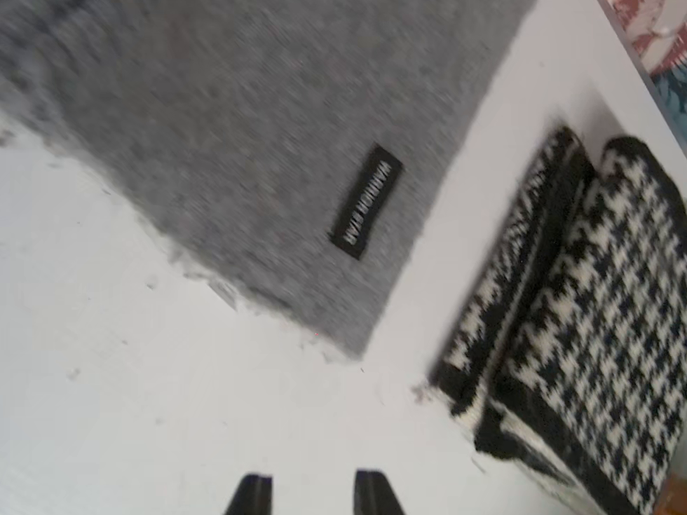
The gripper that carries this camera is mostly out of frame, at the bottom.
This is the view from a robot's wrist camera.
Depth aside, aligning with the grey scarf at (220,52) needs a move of 3.8cm to the left and 6.1cm up.
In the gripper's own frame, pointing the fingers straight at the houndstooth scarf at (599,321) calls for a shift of 17.2cm to the right and 9.1cm down.
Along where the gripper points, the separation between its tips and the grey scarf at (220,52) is 13.2cm.
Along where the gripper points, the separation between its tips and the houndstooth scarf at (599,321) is 16.8cm.
